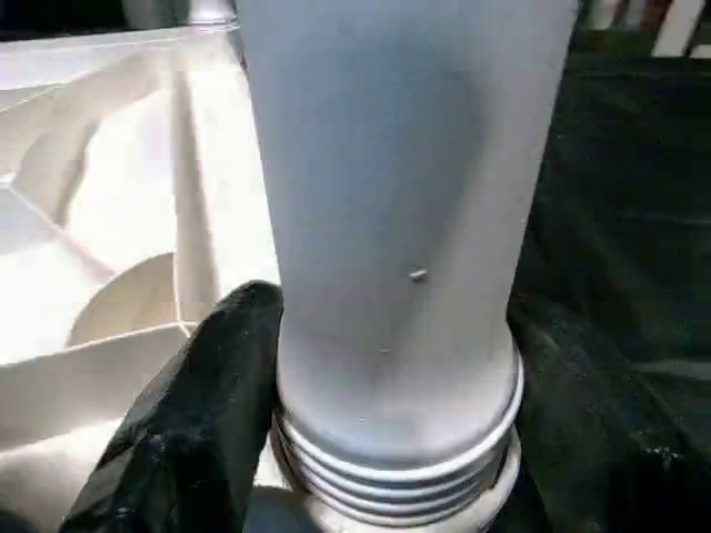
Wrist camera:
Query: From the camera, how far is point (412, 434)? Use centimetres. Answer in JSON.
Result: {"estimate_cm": 6.8}
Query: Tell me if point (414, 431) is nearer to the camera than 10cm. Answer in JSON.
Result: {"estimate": true}
